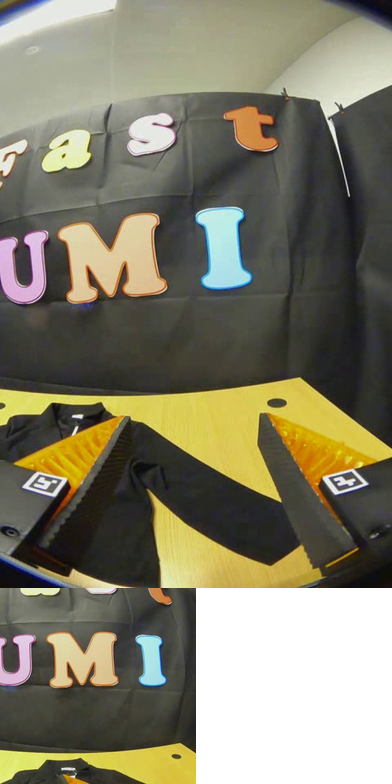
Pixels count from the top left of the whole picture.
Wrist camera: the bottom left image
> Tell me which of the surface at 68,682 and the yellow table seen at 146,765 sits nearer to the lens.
The yellow table seen at 146,765.
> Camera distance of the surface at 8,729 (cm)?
74.7 centimetres.
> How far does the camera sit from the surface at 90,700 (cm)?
81.8 centimetres.
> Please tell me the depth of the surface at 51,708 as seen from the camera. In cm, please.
78.8 centimetres.
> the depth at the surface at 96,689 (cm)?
82.1 centimetres.
